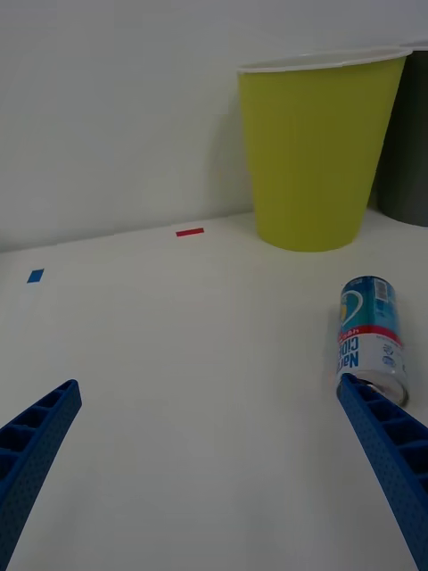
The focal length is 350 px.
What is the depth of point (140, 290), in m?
0.462
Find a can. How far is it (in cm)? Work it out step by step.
Location: (371, 335)
Edge pixels: (338, 346), (400, 339)
Size in the image = sqrt((400 - 338)^2 + (346 - 339)^2) = 62 px
Real size ≈ 5.0 cm
Depth = focal length * real size / size in the image = 350 * 5.0 / 62 = 28.2 cm
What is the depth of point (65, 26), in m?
0.443
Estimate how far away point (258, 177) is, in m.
0.477
